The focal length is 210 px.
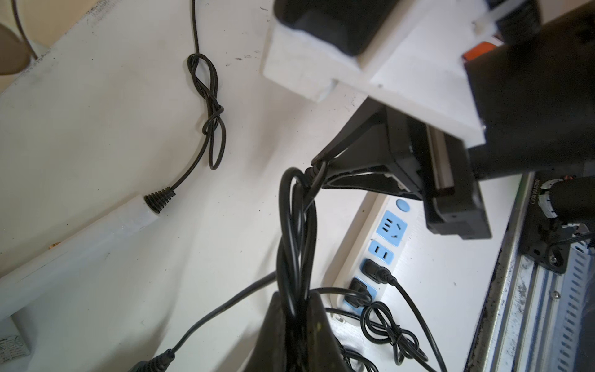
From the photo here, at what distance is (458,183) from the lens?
0.277 feet

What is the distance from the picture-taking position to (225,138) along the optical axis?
288 mm

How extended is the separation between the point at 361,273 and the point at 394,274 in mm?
68

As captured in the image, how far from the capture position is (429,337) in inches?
10.56

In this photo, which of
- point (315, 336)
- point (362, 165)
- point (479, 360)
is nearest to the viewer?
point (315, 336)

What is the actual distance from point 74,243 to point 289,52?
29.2 centimetres

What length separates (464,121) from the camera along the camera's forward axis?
76mm

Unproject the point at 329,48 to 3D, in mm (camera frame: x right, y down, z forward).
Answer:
(11, -42, 68)

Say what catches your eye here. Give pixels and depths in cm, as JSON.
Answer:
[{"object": "free blue sockets", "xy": [391, 227], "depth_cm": 27.1}]

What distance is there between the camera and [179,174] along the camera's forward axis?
276mm

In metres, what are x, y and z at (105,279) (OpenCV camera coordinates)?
(-0.225, 0.104, 0.244)

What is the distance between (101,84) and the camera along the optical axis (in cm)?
28.6

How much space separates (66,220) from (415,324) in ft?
1.513

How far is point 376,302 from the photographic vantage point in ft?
0.767

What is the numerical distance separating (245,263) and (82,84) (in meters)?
0.318

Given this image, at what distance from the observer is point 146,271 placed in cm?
25.1

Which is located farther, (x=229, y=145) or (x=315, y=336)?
(x=229, y=145)

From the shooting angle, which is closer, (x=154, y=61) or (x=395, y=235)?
(x=395, y=235)
